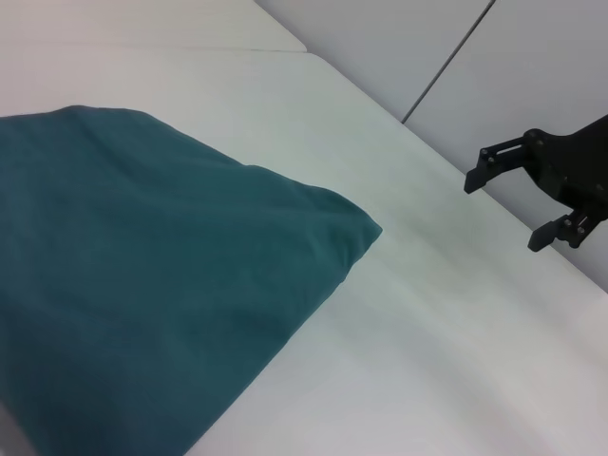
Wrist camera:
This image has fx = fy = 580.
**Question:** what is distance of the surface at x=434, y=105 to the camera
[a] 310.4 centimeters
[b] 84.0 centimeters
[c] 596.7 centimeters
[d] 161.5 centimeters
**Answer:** [b] 84.0 centimeters

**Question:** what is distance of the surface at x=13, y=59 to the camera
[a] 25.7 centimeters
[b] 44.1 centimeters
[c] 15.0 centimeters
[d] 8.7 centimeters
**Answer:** [b] 44.1 centimeters

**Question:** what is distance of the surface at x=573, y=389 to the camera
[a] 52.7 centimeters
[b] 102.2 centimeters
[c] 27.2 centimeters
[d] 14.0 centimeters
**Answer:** [a] 52.7 centimeters

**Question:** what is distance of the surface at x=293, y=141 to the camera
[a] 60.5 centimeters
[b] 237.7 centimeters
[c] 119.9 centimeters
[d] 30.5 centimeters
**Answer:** [a] 60.5 centimeters

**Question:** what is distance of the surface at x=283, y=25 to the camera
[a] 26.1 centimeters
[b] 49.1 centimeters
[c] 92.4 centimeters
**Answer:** [c] 92.4 centimeters

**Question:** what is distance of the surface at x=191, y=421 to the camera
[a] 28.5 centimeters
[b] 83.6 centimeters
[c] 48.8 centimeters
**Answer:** [a] 28.5 centimeters

